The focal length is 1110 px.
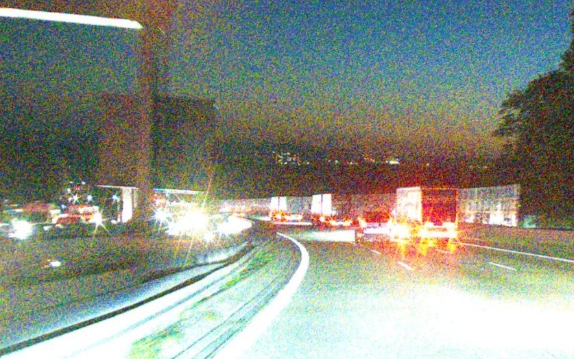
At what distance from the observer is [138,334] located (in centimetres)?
1157

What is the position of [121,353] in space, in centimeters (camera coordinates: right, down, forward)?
(-171, 173, 1164)

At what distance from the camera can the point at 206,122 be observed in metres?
22.9

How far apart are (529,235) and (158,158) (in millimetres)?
53657

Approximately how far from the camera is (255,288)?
2719 cm

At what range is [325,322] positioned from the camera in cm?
1788

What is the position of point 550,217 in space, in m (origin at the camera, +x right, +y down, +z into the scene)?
(18.37, 2.50, 76.11)

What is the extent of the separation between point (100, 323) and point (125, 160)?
13.6 meters

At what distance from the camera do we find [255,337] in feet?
51.6

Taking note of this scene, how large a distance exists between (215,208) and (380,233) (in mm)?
36822

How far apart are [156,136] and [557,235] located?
47.6 metres

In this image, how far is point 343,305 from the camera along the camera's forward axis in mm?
22130

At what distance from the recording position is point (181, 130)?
75.4 feet

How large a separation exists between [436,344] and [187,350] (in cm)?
326

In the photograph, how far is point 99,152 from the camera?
75.7 ft

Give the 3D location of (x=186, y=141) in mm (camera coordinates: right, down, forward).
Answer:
(-2015, -727, 22909)

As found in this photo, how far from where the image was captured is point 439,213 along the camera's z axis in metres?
74.2

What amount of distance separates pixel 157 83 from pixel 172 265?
18.1 ft
